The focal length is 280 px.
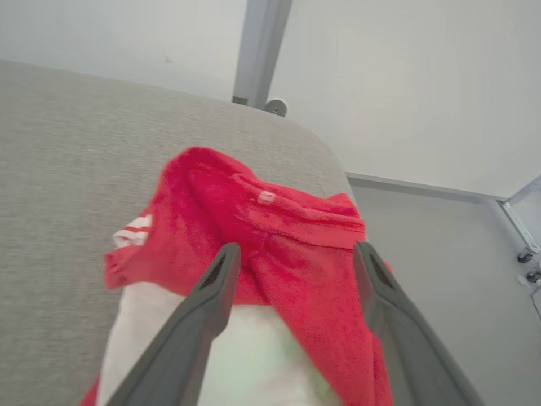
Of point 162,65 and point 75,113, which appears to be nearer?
point 75,113

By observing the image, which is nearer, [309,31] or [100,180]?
[100,180]

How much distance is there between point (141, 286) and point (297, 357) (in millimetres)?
117

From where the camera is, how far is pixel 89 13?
38.0cm

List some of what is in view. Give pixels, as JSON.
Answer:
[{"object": "garment", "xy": [267, 220]}]

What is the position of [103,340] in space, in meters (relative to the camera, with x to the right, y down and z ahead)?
(-0.098, 0.081, 0.169)

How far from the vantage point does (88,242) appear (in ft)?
0.66

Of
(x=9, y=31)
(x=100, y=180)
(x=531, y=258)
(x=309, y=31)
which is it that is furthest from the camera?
(x=531, y=258)

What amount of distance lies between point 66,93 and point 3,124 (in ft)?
0.23

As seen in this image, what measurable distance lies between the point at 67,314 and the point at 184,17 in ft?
1.33

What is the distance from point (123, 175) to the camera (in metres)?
0.25

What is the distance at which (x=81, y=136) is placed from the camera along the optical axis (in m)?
0.27

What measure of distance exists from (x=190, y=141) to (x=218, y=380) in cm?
22.7

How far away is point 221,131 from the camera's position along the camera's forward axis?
32.9cm

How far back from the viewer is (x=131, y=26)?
1.313 ft

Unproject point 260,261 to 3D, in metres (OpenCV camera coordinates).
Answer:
(-0.006, 0.041, 0.194)

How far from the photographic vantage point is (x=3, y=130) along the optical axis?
24.2 centimetres

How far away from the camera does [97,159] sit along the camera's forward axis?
9.94 inches
